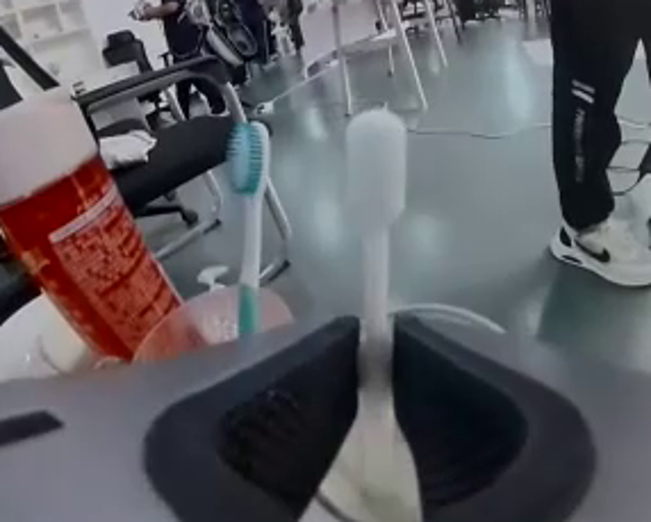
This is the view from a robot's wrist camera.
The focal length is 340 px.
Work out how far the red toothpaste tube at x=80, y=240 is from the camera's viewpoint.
About 141mm from the camera.
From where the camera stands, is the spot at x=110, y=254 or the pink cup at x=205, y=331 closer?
Pretty sure it's the spot at x=110, y=254.
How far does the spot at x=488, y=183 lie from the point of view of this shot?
Roughly 1139mm.
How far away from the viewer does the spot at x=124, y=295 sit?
Its depth is about 166mm.
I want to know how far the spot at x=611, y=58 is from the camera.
Roughly 429mm.
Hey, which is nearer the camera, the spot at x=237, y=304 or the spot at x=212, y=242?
the spot at x=237, y=304
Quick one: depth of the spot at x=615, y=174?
The spot at x=615, y=174 sits about 925mm away.
